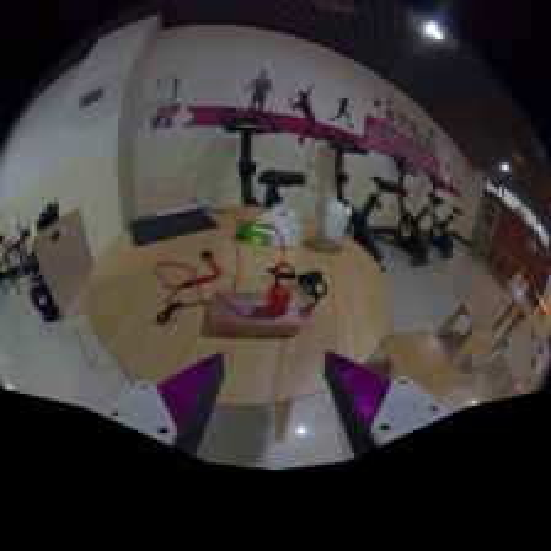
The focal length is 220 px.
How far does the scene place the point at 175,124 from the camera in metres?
1.47

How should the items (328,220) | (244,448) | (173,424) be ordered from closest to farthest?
1. (173,424)
2. (328,220)
3. (244,448)

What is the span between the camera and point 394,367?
27.33 inches

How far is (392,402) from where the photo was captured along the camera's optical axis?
2.89 inches

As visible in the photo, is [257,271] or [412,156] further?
[412,156]

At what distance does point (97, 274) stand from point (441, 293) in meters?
3.07

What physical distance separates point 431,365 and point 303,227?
2.757 ft

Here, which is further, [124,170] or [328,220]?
[124,170]

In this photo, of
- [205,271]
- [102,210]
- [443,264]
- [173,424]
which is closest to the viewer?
[173,424]

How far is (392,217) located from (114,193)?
12.705 ft

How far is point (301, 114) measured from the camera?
1852 millimetres

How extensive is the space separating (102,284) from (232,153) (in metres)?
1.93

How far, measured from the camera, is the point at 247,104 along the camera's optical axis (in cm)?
161.6

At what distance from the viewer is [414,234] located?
257.0 centimetres

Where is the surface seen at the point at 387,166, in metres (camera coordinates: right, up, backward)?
(1.686, 1.635, -2.611)

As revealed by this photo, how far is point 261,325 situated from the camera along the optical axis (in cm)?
35.6

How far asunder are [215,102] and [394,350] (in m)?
2.36

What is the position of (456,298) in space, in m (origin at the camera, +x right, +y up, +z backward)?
(2.394, -0.322, -2.053)

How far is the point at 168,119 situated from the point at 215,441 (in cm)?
243.1

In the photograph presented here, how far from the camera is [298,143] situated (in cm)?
206.1

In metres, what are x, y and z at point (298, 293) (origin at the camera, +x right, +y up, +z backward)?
(0.053, -0.044, -0.482)

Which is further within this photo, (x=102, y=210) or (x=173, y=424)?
(x=102, y=210)

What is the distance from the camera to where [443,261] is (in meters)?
2.99
